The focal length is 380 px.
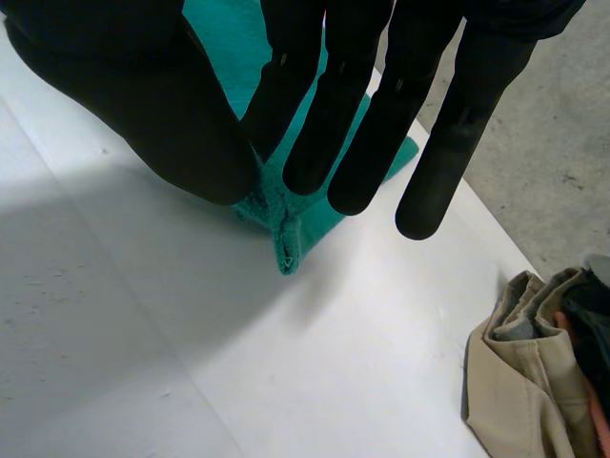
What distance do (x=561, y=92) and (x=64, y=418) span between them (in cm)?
60.4

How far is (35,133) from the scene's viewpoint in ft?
0.427

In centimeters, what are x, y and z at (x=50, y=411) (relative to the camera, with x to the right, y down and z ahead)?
(-6.1, 4.5, 9.1)

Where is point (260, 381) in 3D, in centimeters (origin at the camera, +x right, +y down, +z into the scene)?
(-1.5, 5.6, 13.5)

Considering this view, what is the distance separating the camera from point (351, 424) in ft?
0.496

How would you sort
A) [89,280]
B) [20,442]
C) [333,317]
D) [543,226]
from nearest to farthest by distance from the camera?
1. [20,442]
2. [89,280]
3. [333,317]
4. [543,226]

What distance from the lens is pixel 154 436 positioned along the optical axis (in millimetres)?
102

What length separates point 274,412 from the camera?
0.131 m

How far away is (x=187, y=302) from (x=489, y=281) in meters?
0.320

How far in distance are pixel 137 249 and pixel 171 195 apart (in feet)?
0.107

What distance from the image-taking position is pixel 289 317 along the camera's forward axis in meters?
0.162

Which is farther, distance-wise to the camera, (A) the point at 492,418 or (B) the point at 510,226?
(B) the point at 510,226

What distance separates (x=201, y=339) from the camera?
12.8cm

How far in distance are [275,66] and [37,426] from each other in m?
0.123

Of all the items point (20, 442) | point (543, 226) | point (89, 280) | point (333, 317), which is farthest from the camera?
point (543, 226)

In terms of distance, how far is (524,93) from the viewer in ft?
1.663

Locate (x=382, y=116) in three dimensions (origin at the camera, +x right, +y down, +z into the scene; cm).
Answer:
(2.7, -3.6, 12.5)

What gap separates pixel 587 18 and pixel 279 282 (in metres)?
0.536

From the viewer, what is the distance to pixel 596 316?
9.92 inches

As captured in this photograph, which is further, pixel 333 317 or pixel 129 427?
pixel 333 317

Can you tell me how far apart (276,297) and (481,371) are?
0.147 meters

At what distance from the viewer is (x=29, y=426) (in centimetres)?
8.7

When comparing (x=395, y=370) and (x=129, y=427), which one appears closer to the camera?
(x=129, y=427)
